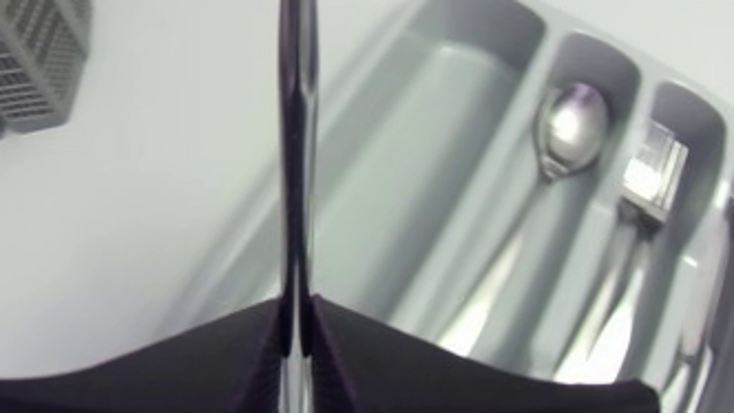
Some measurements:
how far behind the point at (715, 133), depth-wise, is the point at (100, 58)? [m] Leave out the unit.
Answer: 0.092
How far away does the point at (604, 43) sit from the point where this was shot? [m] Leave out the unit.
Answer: 0.273
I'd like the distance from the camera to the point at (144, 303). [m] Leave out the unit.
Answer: 0.259
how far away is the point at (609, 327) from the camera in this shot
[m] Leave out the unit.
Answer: 0.248
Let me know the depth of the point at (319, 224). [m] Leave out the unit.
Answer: 0.280
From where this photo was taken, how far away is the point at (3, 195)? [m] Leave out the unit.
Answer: 0.289
